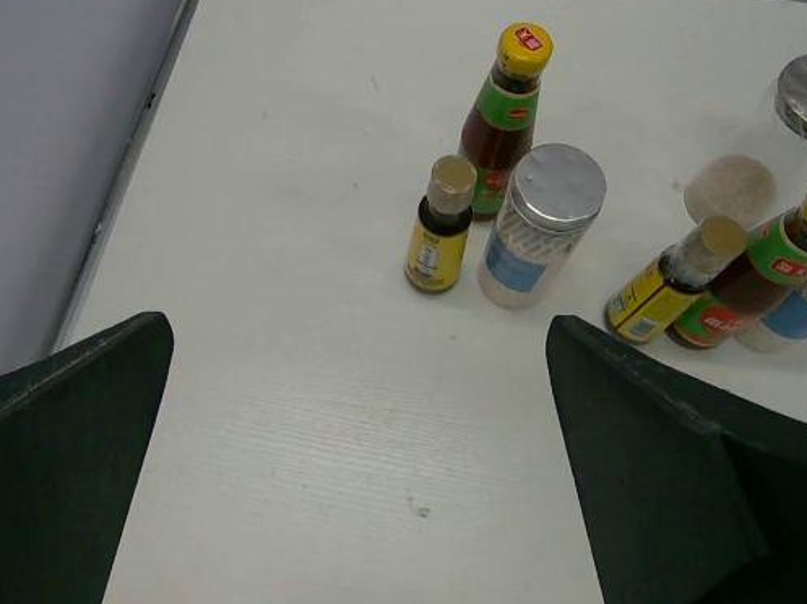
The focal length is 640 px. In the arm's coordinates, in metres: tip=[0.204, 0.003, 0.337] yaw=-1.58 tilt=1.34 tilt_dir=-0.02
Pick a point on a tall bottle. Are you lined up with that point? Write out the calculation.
Tall bottle: pixel (499, 124)
Where the gripper would land if it went straight down: (365, 483)
Offset right in the image ≈ 0.086 m
Offset up in the image ≈ 0.212 m
Image right, in the arm's axes = (cos(yaw), sin(yaw)) = (cos(-1.58), sin(-1.58)) = (-0.009, -1.000)
Image up, in the arm's axes = (-sin(yaw), cos(yaw)) = (1.000, -0.009)
Move = offset right × image right + offset up × image up = 0.086 × (-0.009, -1.000) + 0.212 × (1.000, -0.009) = (0.211, -0.088) m
New position = tip + move = (0.204, 0.003) + (0.211, -0.088) = (0.415, -0.085) m
Distance to move = √(0.211² + (-0.088)²) = 0.229 m
Lined up (within 0.02 m)? 0.229 ≥ 0.02, so no
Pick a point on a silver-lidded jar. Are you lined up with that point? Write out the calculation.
Silver-lidded jar: pixel (557, 184)
Where the gripper would land if it went straight down: (365, 483)
Offset right in the image ≈ 0.114 m
Offset up in the image ≈ 0.154 m
Image right, in the arm's axes = (cos(yaw), sin(yaw)) = (cos(-1.58), sin(-1.58)) = (-0.009, -1.000)
Image up, in the arm's axes = (-sin(yaw), cos(yaw)) = (1.000, -0.009)
Move = offset right × image right + offset up × image up = 0.114 × (-0.009, -1.000) + 0.154 × (1.000, -0.009) = (0.153, -0.115) m
New position = tip + move = (0.204, 0.003) + (0.153, -0.115) = (0.357, -0.112) m
Distance to move = √(0.153² + (-0.115)²) = 0.191 m
Lined up (within 0.02 m)? 0.191 ≥ 0.02, so no
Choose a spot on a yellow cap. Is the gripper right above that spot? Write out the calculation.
Yellow cap: pixel (525, 46)
Where the gripper would land if it went straight down: (365, 483)
Offset right in the image ≈ 0.092 m
Offset up in the image ≈ 0.223 m
Image right, in the arm's axes = (cos(yaw), sin(yaw)) = (cos(-1.58), sin(-1.58)) = (-0.009, -1.000)
Image up, in the arm's axes = (-sin(yaw), cos(yaw)) = (1.000, -0.009)
Move = offset right × image right + offset up × image up = 0.092 × (-0.009, -1.000) + 0.223 × (1.000, -0.009) = (0.222, -0.094) m
New position = tip + move = (0.204, 0.003) + (0.222, -0.094) = (0.426, -0.091) m
Distance to move = √(0.222² + (-0.094)²) = 0.241 m
Lined up (within 0.02 m)? 0.241 ≥ 0.02, so no
